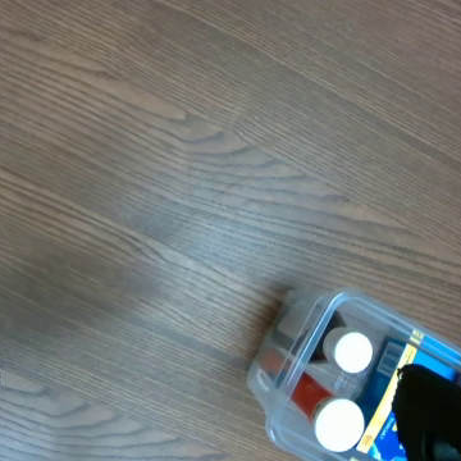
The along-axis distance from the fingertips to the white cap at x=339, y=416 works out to 0.12 m.
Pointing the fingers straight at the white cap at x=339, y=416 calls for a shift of 0.10 m right and 0.16 m down.
